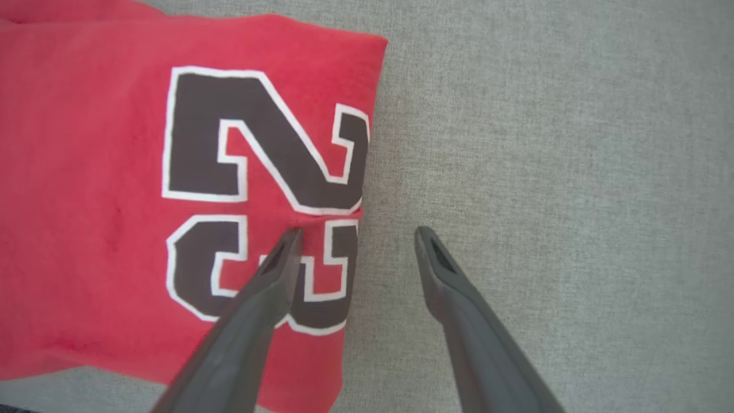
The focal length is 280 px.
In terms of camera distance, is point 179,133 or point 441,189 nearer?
point 179,133

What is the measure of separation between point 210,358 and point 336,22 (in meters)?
0.150

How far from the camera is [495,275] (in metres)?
0.140

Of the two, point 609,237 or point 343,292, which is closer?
point 343,292

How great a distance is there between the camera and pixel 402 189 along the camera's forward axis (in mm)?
137

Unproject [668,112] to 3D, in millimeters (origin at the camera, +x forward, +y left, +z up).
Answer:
(143, -161, 61)

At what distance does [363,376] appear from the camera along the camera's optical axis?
0.142 m

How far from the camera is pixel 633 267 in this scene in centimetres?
14.1

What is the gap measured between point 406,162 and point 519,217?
6.3 centimetres

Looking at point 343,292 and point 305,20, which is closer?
point 343,292

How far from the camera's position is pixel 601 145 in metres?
0.140

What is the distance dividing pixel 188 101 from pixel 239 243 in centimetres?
5.3

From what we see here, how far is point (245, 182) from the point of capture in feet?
0.333

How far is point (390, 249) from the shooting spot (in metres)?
0.138

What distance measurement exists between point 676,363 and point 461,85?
19.1 centimetres

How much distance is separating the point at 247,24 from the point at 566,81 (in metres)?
0.150

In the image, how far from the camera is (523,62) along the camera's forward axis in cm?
13.9

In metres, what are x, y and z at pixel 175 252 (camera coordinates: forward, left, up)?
(0.104, 0.072, -0.009)

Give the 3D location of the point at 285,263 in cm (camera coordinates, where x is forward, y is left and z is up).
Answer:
(9.1, 2.7, -1.2)

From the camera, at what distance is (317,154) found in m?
0.105

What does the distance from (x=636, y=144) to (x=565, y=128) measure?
0.041 m
